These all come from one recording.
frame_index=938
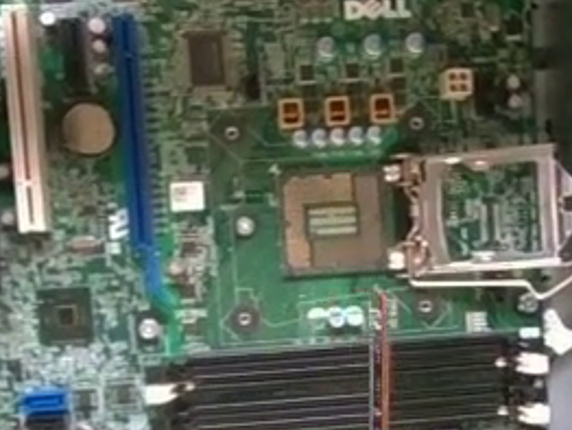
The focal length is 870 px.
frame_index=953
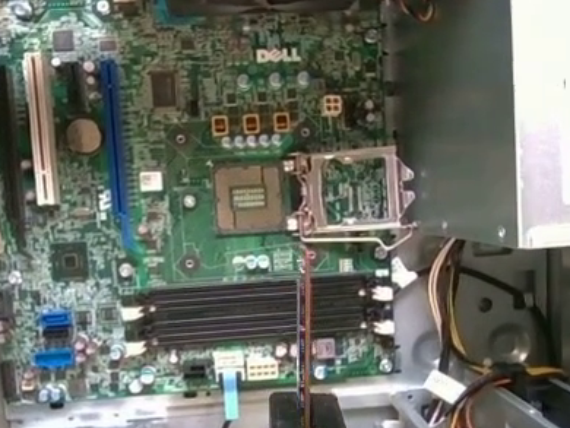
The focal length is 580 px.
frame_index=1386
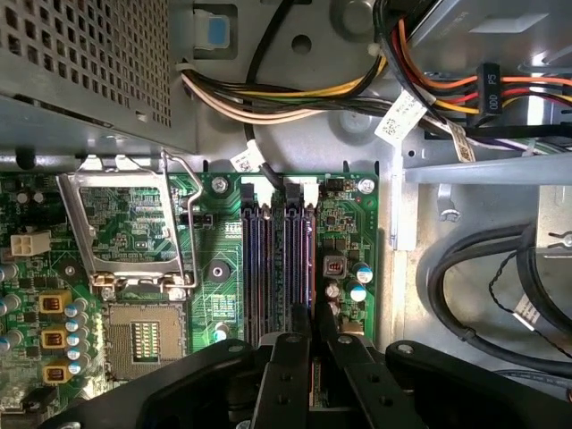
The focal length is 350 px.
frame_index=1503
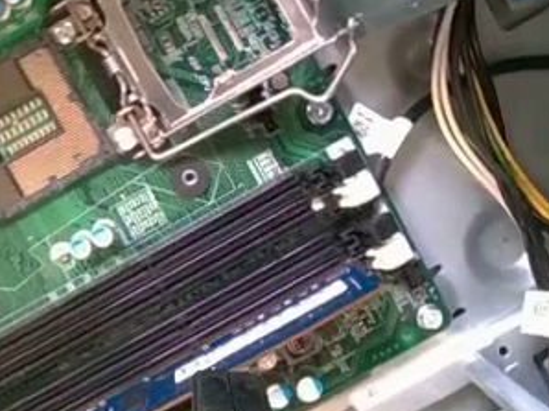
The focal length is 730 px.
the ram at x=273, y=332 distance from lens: 197 mm
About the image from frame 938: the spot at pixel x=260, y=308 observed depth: 353 mm
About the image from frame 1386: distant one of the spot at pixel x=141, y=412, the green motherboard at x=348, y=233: the green motherboard at x=348, y=233
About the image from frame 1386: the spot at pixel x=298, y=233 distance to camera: 160 mm
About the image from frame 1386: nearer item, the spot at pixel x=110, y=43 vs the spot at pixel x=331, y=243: the spot at pixel x=110, y=43
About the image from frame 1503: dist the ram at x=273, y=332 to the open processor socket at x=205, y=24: 90 mm
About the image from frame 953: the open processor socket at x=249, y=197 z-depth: 352 mm
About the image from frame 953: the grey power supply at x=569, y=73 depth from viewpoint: 223 mm
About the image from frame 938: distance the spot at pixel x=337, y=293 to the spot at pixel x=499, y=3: 135 mm
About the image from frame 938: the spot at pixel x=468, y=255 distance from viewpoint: 354 mm
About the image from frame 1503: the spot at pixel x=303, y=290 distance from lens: 219 mm
